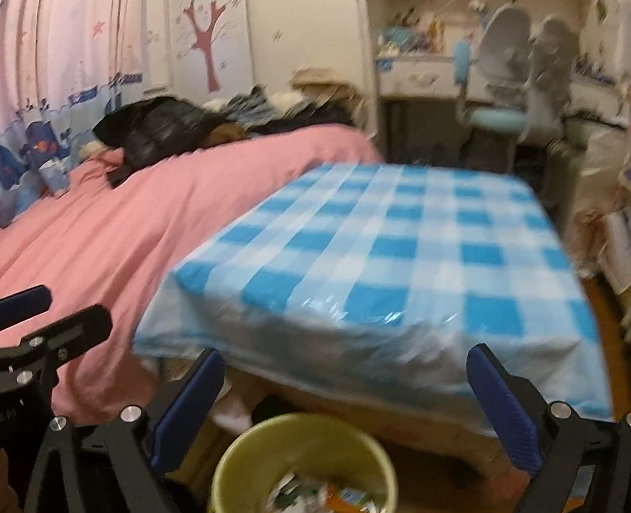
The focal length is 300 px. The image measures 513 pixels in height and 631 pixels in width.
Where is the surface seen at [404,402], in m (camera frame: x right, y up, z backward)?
(0.086, -0.145, -0.264)

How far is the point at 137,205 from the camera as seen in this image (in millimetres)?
502

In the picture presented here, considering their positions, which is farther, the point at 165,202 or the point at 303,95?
the point at 303,95

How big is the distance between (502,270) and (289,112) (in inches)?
41.39

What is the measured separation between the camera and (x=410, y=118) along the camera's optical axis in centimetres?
170.2

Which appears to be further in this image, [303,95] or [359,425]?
[303,95]

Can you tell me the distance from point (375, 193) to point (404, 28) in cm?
142.4

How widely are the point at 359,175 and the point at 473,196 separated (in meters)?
0.247

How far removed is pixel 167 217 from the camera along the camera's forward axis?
1.462 ft

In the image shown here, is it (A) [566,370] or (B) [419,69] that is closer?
(A) [566,370]

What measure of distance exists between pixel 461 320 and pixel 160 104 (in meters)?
1.455

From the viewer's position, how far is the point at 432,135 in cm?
169.5

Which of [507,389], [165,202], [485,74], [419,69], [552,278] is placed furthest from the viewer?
[419,69]

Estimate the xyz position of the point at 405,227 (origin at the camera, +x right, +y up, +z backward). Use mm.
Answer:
(123, 41, -399)

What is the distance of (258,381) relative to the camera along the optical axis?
442 mm

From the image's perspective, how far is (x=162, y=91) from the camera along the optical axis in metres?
1.526

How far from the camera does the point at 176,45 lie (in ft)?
4.651

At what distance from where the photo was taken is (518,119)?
0.760 meters

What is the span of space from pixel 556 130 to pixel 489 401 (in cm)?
108.1

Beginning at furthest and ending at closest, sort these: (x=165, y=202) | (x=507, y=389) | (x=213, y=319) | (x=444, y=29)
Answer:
(x=444, y=29)
(x=165, y=202)
(x=213, y=319)
(x=507, y=389)

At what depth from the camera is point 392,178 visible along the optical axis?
0.588 m

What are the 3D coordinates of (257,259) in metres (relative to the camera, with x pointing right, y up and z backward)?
(-0.070, -0.003, -0.362)

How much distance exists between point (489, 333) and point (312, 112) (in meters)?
1.175
